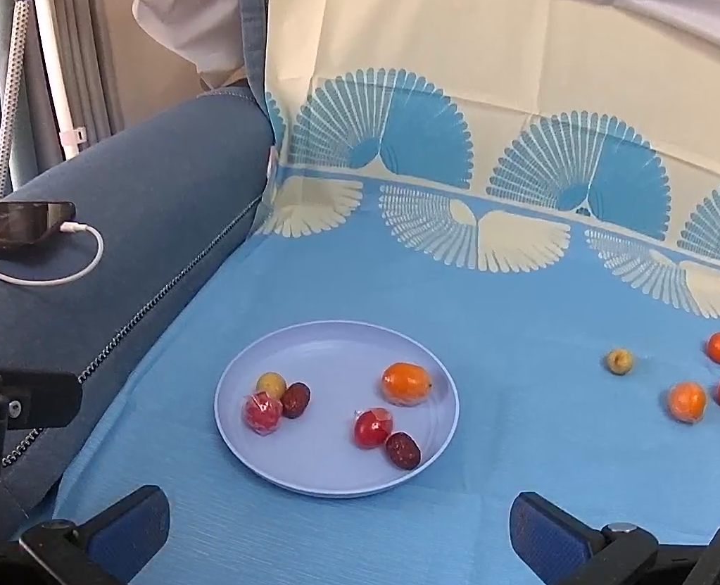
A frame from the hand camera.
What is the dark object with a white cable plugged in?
Probably a phone

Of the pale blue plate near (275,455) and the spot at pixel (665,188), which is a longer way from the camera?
the spot at pixel (665,188)

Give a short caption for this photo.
Small fruits sit on a round plate and on a blue patterned cloth, with two robot grippers nearby.

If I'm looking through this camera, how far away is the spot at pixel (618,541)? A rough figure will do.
0.08 m

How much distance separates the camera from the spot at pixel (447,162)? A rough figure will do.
0.73 m

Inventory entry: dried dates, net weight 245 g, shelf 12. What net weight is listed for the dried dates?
The listed net weight is 245 g.

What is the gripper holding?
Nothing

